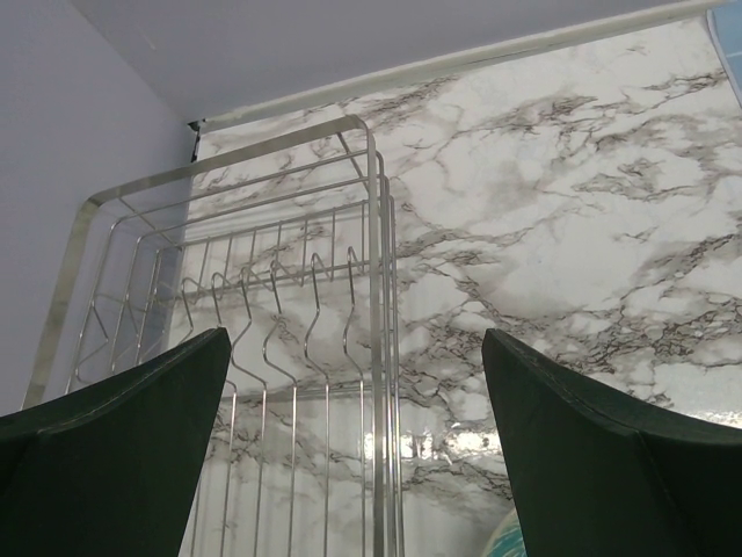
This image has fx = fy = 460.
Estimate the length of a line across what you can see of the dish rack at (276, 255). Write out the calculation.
Actual size ≈ 30.6 cm
Opposite edges: (40, 346), (397, 335)
Size in the image = √((397 − 40)² + (346 − 335)²) = 357 px
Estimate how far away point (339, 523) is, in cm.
34.6
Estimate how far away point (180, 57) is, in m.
0.501
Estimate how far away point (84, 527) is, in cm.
7.7
